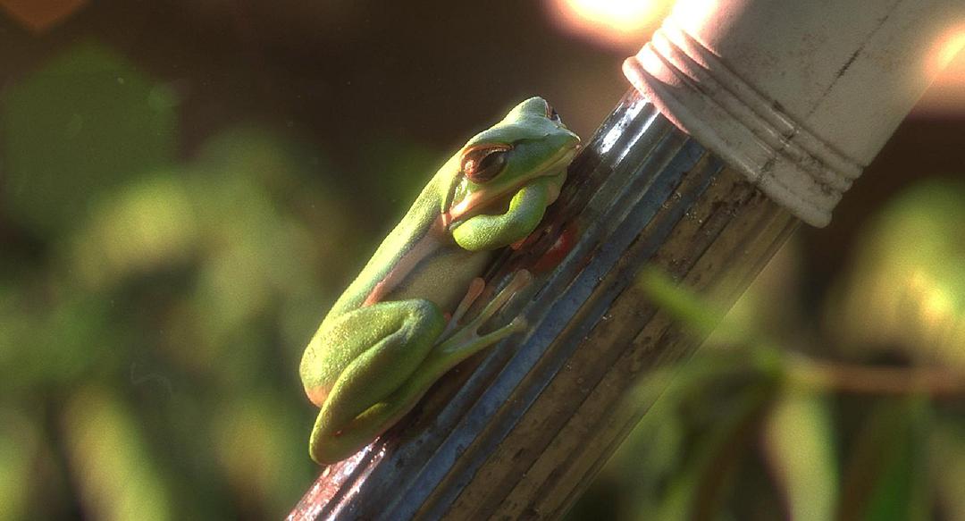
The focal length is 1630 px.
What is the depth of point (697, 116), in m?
0.154
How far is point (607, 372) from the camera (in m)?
0.156
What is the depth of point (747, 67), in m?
0.152
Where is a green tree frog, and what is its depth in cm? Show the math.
Position in the image: (433, 280)
Opposite edges: (312, 457), (552, 109)
Apparent size = √((552 - 312)² + (457 - 109)²) = 423 px
Real size ≈ 5.0 cm
Depth = focal length · real size / apparent size = 1630 · 5.0 / 423 = 19.3 cm
